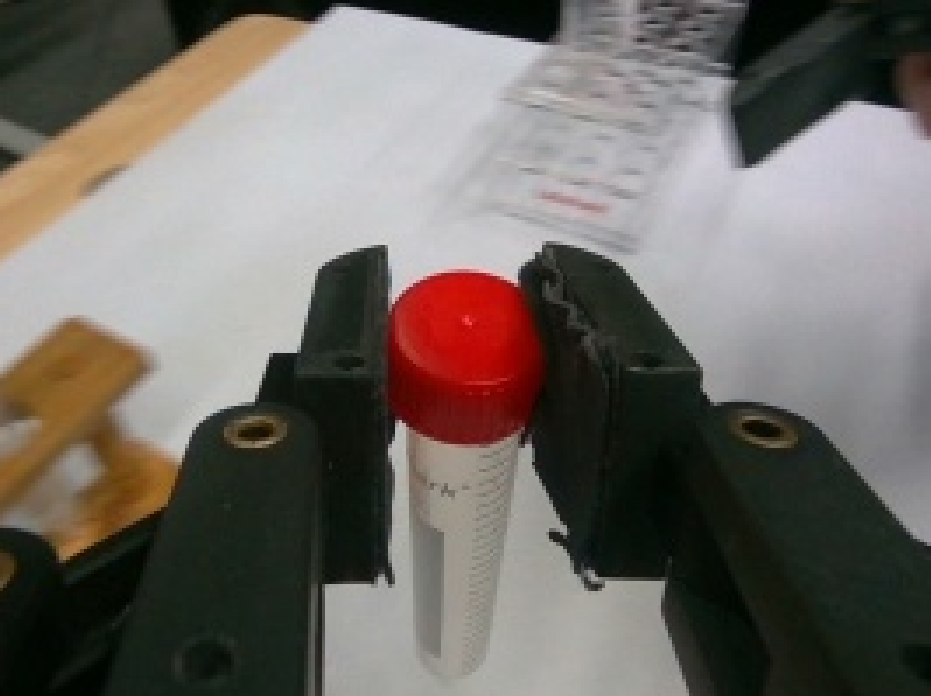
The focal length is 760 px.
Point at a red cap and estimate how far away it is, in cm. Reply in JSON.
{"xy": [460, 337], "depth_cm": 8.8}
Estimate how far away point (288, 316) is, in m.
0.37
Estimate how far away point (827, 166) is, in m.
0.43
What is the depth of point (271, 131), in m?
0.49
